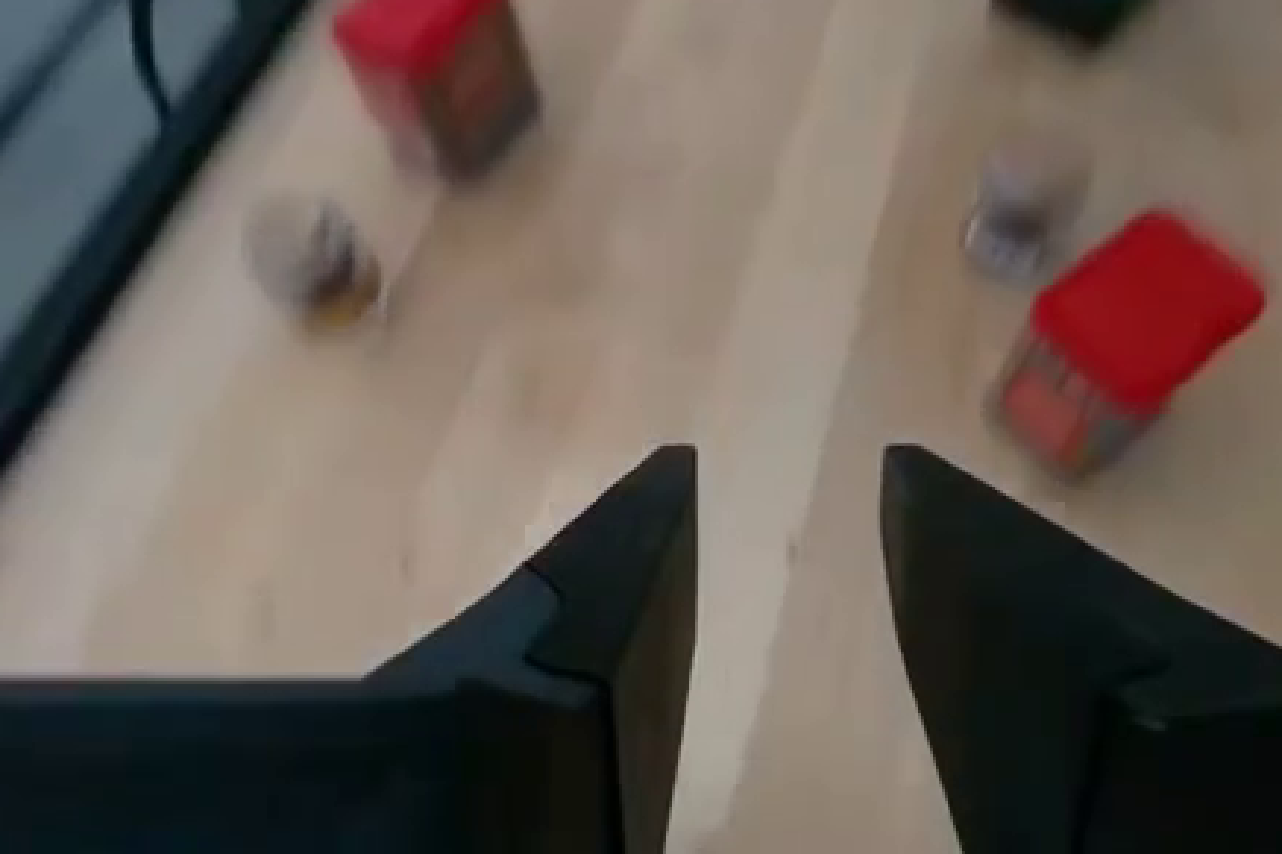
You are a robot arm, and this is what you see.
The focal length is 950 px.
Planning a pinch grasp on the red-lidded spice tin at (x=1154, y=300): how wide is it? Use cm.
4.6

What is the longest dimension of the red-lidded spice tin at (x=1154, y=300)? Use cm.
8.8

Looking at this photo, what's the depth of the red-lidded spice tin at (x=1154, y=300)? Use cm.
28.6

